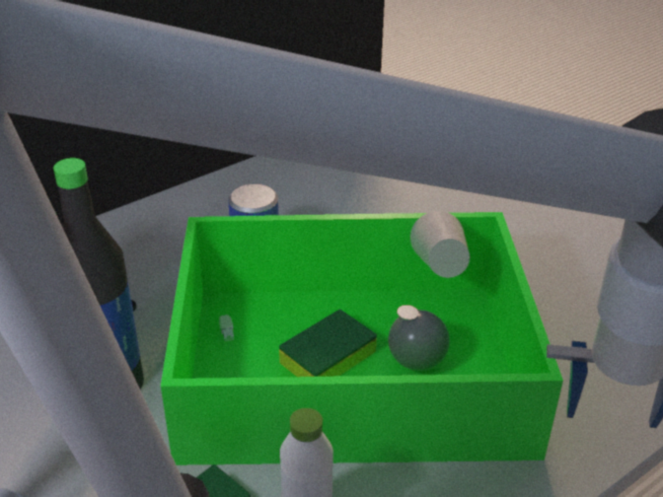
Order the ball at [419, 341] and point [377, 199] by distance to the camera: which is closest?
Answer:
the ball at [419, 341]
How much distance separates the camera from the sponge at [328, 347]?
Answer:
40 inches
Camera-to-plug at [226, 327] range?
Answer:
42 inches
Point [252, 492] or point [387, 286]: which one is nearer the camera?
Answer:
point [252, 492]
